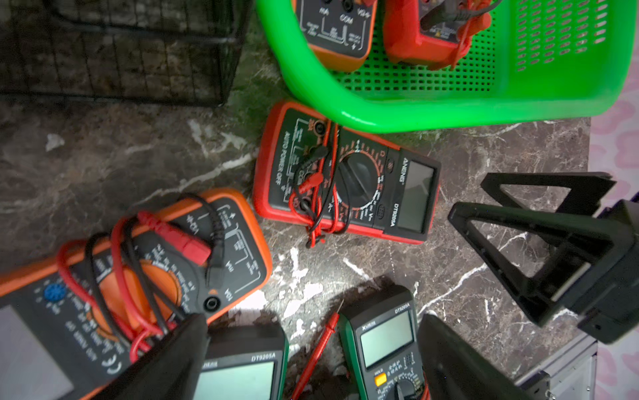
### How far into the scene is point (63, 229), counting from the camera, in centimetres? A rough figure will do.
About 15 centimetres.

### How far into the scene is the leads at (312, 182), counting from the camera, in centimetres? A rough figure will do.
About 16 centimetres.

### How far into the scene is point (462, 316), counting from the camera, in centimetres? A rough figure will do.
About 32 centimetres.

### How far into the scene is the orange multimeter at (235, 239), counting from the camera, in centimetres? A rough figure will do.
About 15 centimetres.

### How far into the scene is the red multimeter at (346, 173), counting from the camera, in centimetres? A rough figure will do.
About 19 centimetres.

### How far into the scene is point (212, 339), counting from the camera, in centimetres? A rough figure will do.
About 18 centimetres.

